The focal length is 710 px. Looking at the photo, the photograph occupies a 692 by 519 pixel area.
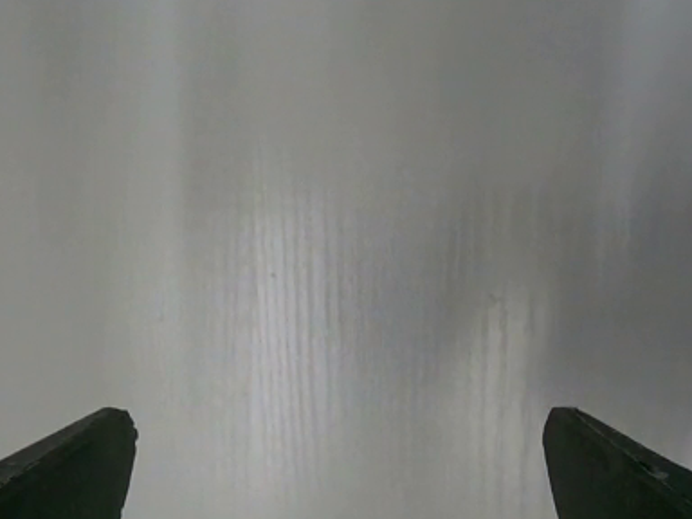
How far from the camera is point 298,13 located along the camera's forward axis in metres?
0.20

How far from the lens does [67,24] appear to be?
0.777 ft

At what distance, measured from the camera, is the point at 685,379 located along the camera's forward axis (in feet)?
0.56

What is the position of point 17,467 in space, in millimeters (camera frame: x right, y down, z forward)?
(-50, 32, 105)

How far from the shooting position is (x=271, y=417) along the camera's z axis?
222 millimetres

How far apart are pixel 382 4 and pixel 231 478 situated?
0.504ft

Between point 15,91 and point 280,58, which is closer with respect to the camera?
point 280,58

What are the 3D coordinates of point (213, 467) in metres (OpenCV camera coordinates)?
(-0.045, 0.071, 0.234)

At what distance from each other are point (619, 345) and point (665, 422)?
0.074 ft

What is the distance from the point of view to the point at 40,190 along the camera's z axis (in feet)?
0.82

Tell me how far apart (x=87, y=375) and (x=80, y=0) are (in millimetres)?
126

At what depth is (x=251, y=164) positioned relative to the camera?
0.21 meters

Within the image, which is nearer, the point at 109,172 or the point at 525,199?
the point at 525,199

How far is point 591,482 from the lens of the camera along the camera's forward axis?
0.12m

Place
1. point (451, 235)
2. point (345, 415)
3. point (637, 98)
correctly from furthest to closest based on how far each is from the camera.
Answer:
point (345, 415) → point (451, 235) → point (637, 98)

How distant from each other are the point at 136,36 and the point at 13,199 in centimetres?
7.9

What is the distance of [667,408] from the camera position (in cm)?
17.2

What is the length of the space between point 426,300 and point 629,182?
0.06m

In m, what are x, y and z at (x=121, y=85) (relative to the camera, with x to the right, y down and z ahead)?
(-0.071, -0.055, 0.231)

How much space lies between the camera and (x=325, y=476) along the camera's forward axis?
216mm

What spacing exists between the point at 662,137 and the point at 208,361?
148 millimetres

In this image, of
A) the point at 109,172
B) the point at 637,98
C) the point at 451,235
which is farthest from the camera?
the point at 109,172
